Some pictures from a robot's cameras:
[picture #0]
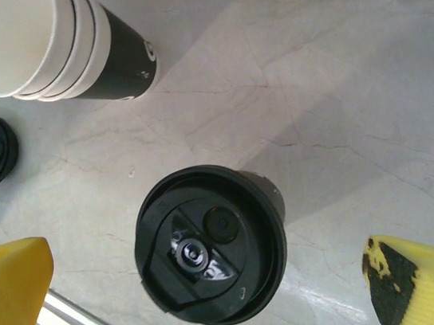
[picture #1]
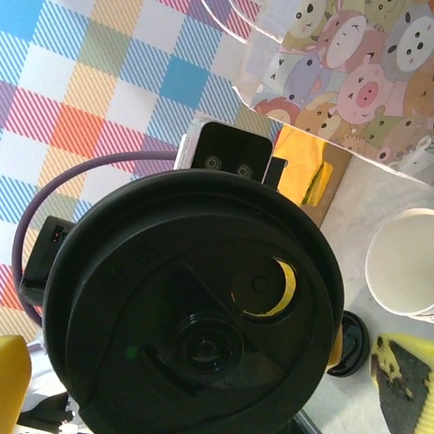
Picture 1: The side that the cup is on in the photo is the right.
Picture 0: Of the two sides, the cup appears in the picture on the left.
